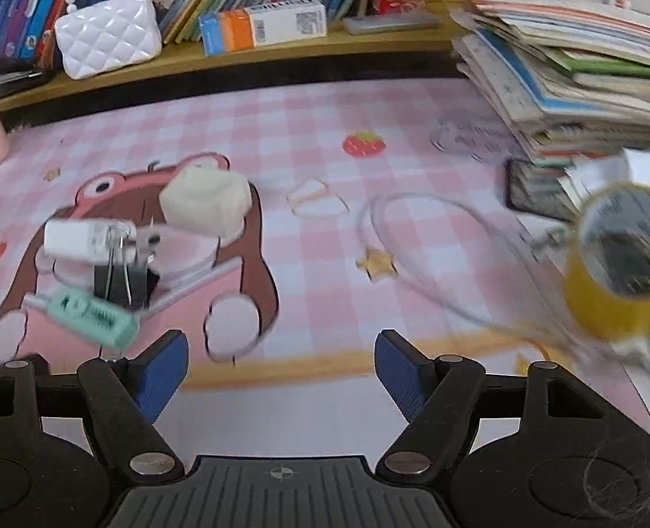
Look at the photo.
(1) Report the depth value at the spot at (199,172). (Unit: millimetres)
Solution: The camera is 296 mm from the spot at (199,172).
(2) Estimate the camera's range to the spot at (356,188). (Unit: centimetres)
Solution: Depth: 32.0 cm.
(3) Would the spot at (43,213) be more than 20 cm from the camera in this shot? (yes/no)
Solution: Yes.
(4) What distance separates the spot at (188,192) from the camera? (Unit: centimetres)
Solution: Roughly 28.0 cm from the viewpoint.
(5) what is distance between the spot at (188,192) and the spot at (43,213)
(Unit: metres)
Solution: My estimate is 0.157 m.
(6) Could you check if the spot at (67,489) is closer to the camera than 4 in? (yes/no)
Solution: Yes.
